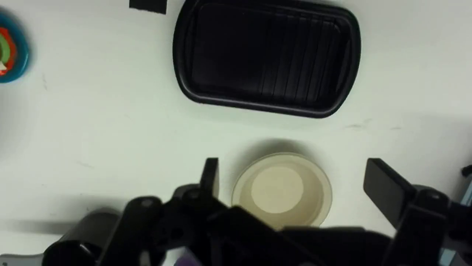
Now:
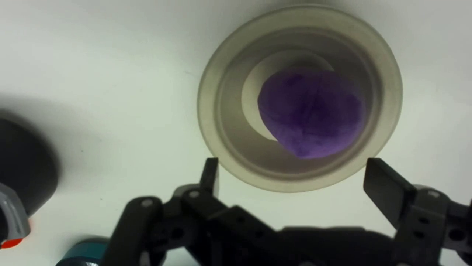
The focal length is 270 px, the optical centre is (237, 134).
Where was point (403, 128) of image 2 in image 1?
[340, 201]
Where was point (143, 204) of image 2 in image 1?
on the gripper
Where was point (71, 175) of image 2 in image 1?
hidden
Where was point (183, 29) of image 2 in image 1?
[221, 161]
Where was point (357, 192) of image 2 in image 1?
hidden
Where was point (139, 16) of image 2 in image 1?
[198, 156]
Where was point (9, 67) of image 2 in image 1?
[120, 185]
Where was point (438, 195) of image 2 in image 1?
on the gripper
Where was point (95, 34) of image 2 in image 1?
[173, 166]
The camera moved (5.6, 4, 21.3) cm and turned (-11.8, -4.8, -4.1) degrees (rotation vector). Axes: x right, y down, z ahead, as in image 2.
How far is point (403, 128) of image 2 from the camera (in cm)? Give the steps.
Same point in image 1: (340, 201)
Lens distortion: small
With the camera's turn undone = (340, 201) rotated by (11.8, 4.8, 4.1) degrees = (360, 153)
Shift in x = 360 − 403 = -43 px
Pixels from centre = 360 − 237 = 123 px
Depth = (focal length × move right − pixels from centre × move ahead) ÷ shift = (270 × 5.6 − 123 × 21.3) ÷ (-43) = (1512 − 2619.9) ÷ (-43) = -1107.9 ÷ (-43) = 25.8 cm
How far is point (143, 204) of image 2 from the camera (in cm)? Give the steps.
Same point in image 1: it moves with the camera, so can't triangulate
Estimated depth ≈ 10.6 cm
